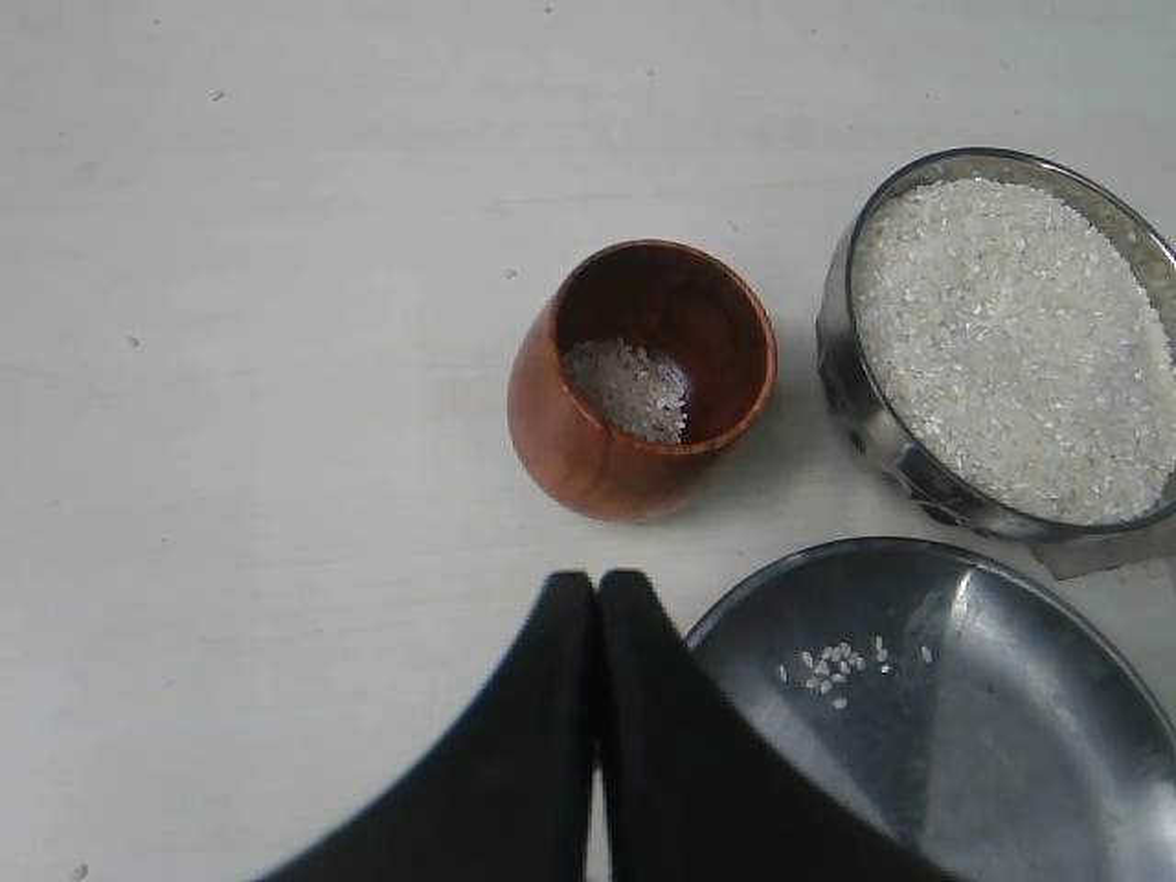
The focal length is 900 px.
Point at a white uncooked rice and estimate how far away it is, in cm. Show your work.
Location: (1015, 339)
Edge pixels: (936, 184), (1105, 522)
Size in the image = sqrt((1105 - 936)^2 + (522 - 184)^2) = 378 px
Physical size ≈ 12.7 cm
Distance from the camera = focal length * physical size / size in the image = 900 * 12.7 / 378 = 30.2 cm
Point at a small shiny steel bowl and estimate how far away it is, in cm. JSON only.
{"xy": [859, 405], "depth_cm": 28.3}
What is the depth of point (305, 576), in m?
0.279
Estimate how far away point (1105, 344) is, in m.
0.310
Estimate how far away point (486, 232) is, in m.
0.341
